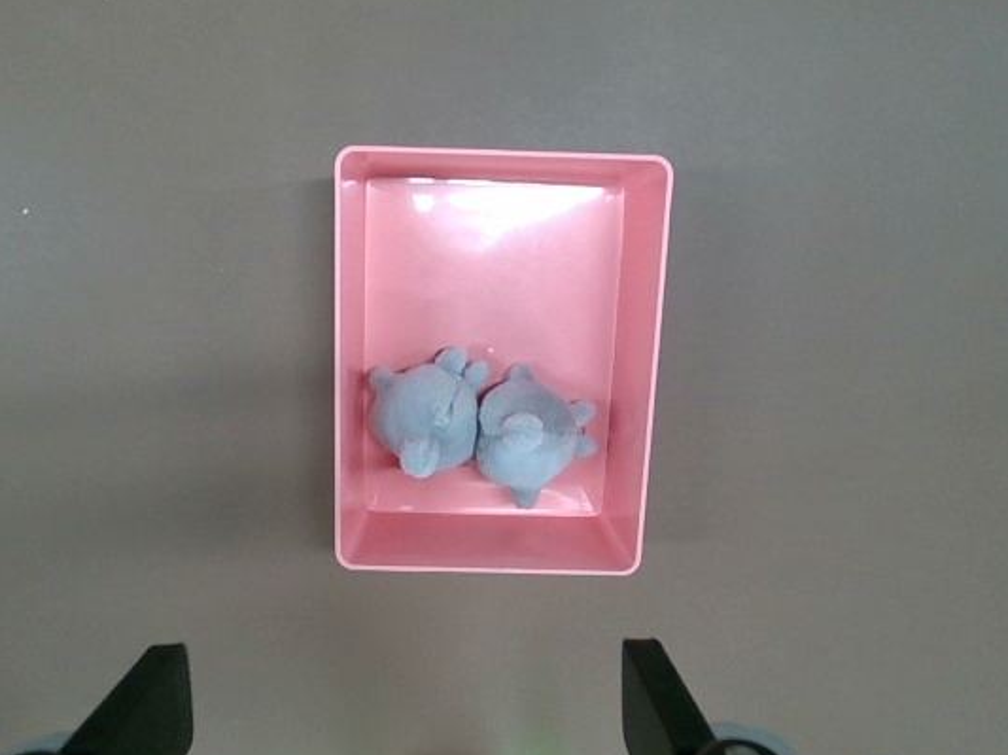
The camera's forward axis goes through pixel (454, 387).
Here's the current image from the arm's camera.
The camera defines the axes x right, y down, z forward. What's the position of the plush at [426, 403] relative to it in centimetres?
[-2.3, 1.4, 58.9]
